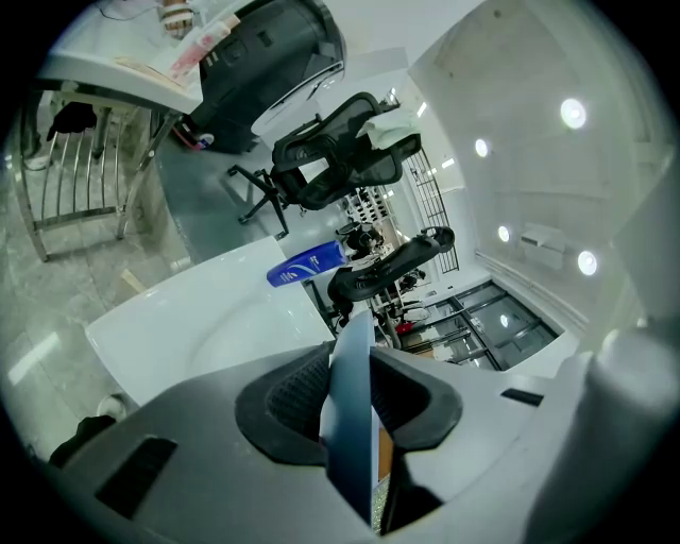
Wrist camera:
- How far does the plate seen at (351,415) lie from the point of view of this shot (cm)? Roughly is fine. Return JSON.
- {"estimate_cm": 8}
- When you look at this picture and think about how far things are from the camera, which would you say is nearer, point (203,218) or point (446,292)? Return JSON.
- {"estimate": "point (203,218)"}
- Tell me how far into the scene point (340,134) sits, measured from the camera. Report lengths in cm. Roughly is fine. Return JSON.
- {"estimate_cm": 71}
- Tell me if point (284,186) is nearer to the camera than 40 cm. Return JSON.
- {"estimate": false}
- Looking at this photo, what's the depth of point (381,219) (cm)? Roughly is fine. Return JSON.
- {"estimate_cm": 566}
